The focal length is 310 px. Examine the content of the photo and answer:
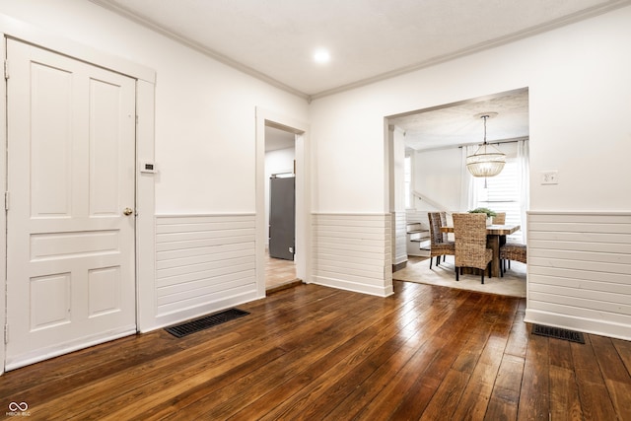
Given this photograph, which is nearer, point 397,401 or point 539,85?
point 397,401

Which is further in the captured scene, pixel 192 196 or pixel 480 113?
pixel 480 113

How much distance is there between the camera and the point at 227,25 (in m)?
2.71

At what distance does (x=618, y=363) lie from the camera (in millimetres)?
2051

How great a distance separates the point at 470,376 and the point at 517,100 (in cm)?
398

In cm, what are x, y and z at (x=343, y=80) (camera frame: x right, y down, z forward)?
(35, -161, 383)

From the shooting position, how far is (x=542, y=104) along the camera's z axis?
275 centimetres

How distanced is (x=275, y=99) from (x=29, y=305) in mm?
3048

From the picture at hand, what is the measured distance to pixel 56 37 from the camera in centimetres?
215

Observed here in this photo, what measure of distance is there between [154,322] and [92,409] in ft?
3.63

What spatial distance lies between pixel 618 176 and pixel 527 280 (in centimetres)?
109

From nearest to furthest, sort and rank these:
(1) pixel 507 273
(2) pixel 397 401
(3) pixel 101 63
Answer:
(2) pixel 397 401 → (3) pixel 101 63 → (1) pixel 507 273

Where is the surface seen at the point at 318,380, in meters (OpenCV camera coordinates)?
(0.02, 1.02, 1.86)

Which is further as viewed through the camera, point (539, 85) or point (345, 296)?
point (345, 296)

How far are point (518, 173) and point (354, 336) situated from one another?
234 inches

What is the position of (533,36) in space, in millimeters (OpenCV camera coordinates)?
(1965, -1562, 2789)

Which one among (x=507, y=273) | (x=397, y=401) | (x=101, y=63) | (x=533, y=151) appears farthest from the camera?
(x=507, y=273)

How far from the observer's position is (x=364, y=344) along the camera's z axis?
7.73 ft

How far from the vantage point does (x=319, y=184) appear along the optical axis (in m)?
4.28

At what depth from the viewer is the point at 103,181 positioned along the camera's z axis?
2.38 meters

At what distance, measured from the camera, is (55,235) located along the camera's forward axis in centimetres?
217

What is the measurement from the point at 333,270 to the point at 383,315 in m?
1.23

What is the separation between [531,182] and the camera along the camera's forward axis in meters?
2.83
